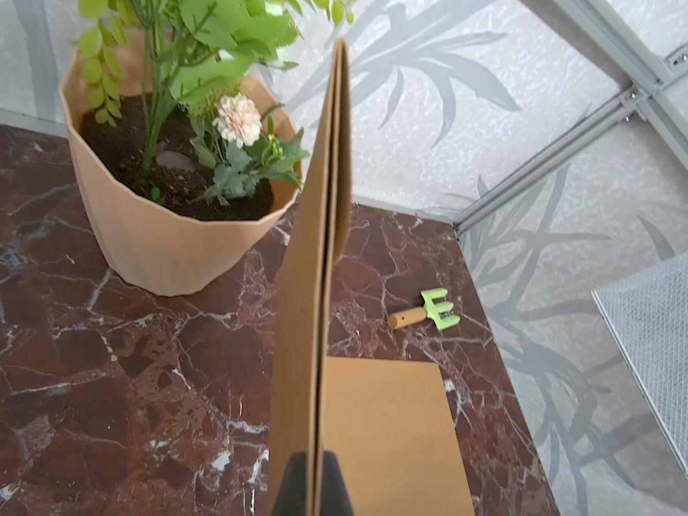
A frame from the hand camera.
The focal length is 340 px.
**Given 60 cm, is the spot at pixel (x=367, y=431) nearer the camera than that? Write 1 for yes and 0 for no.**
1

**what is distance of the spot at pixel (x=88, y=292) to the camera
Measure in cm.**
33.8 cm

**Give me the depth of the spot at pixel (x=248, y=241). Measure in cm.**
31.1 cm

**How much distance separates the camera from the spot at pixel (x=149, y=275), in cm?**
32.5 cm

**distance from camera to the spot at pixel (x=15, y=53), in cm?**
35.1 cm

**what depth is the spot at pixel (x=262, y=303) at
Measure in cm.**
45.3 cm

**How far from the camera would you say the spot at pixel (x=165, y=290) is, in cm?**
36.3 cm

